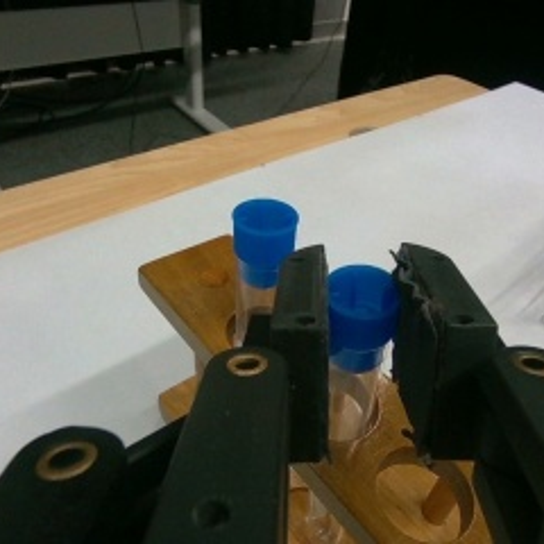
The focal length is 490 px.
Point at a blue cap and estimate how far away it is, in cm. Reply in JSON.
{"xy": [363, 295], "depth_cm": 9.3}
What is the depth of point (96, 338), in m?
0.241
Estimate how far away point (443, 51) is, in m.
1.322
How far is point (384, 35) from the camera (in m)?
1.428
